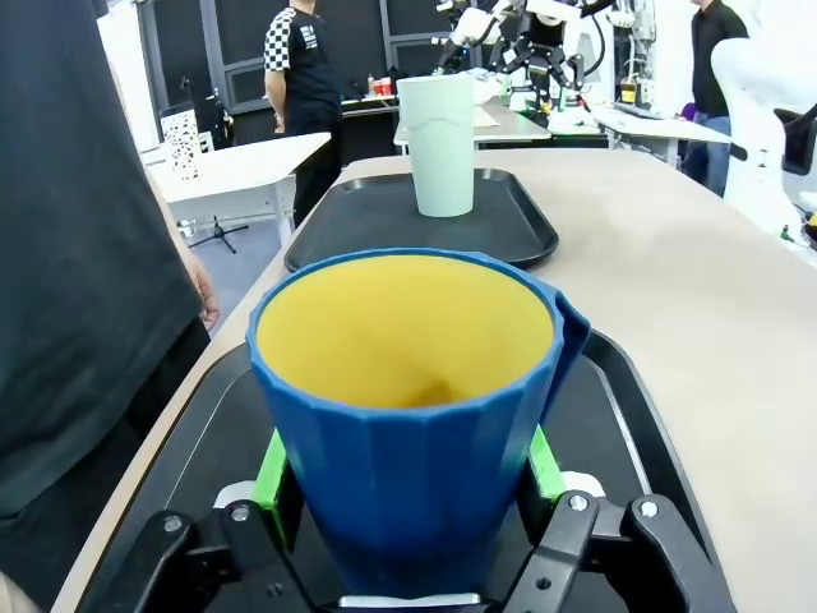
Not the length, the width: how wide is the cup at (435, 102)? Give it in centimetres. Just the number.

7.3

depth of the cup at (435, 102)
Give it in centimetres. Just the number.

45.6

